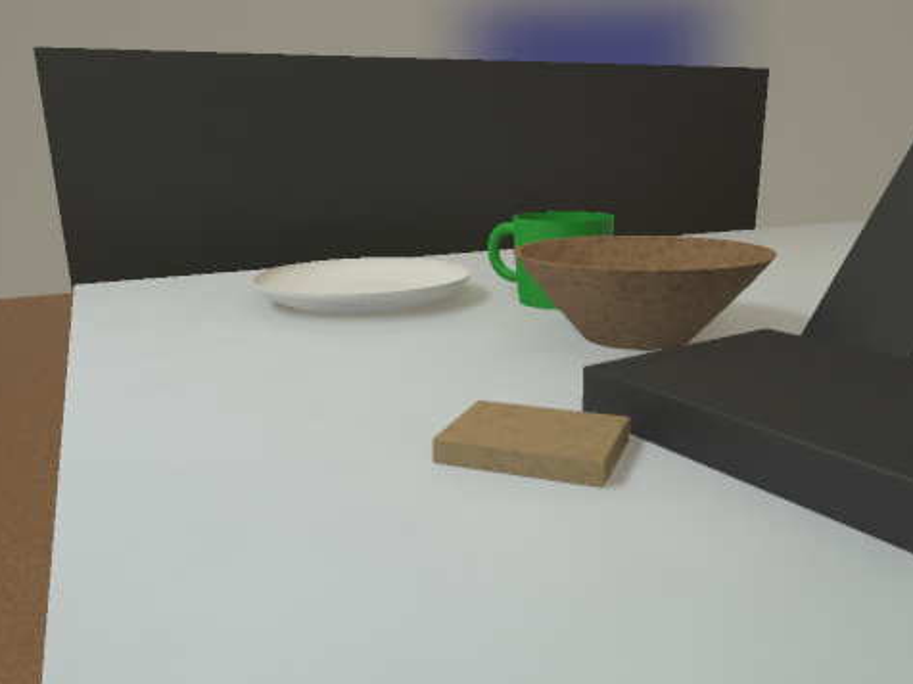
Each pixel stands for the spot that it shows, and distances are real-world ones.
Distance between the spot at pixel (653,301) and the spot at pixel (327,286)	35.1 centimetres
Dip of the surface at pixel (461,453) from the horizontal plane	89 degrees
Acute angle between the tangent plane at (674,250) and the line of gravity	37 degrees
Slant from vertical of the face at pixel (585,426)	90 degrees
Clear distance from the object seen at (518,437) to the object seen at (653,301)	11.9 centimetres
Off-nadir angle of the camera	76 degrees
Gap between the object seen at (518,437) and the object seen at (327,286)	22.9 centimetres
